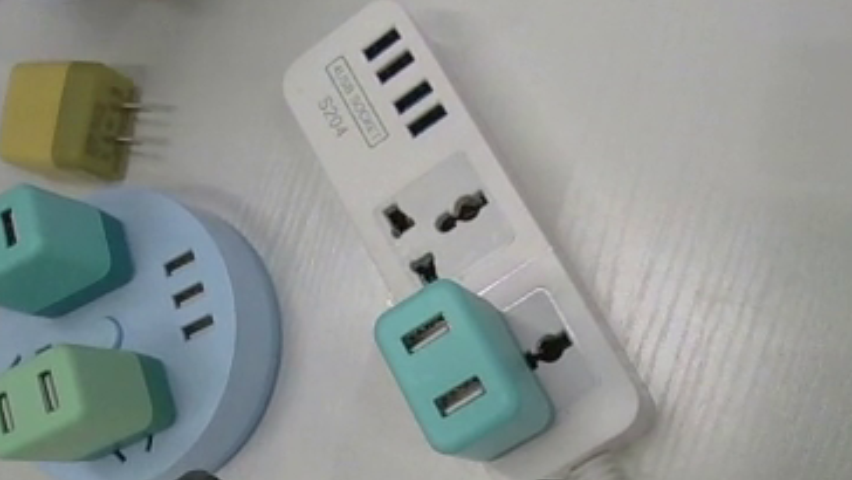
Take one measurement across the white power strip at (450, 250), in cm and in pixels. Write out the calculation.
True size ≈ 4.6 cm
Endpoints: (389, 285), (524, 209)
Apparent size = √((524 − 389)² + (285 − 209)²) = 155 px
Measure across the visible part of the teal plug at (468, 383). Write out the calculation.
True size ≈ 4.7 cm
Endpoints: (417, 293), (507, 452)
Apparent size = √((507 − 417)² + (452 − 293)²) = 183 px
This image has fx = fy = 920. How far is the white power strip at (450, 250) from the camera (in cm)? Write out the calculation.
Depth = focal length × true size ÷ apparent size = 920 × 4.6 ÷ 155 = 27.3 cm
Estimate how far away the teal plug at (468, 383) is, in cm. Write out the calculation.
Depth = focal length × true size ÷ apparent size = 920 × 4.7 ÷ 183 = 23.6 cm
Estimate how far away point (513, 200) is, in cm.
26.7
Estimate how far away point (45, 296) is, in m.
0.306
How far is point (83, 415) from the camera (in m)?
0.266
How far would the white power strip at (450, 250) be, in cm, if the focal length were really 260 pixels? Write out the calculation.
Depth = focal length × true size ÷ apparent size = 260 × 4.6 ÷ 155 = 7.7 cm
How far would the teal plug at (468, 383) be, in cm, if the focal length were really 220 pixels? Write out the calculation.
Depth = focal length × true size ÷ apparent size = 220 × 4.7 ÷ 183 = 5.7 cm
